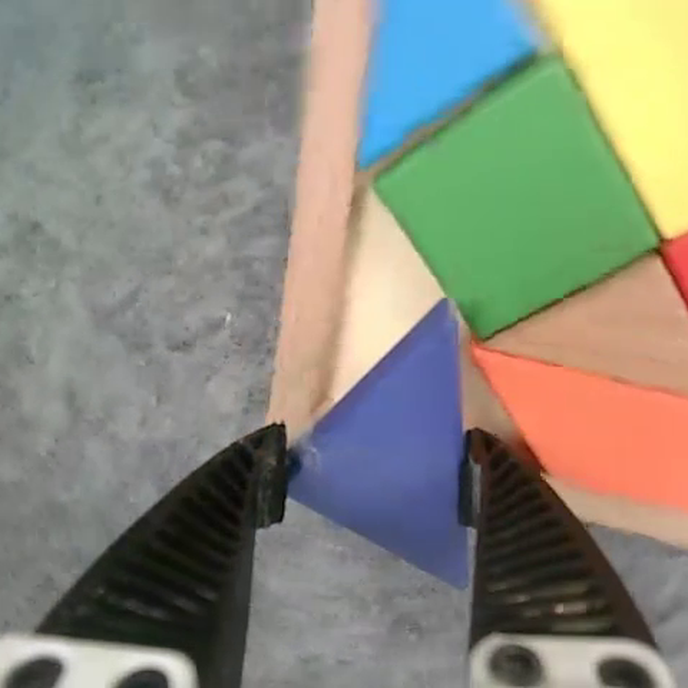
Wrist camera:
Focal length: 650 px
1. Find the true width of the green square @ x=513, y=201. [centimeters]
3.5 cm
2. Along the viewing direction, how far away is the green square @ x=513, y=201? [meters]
0.110 m
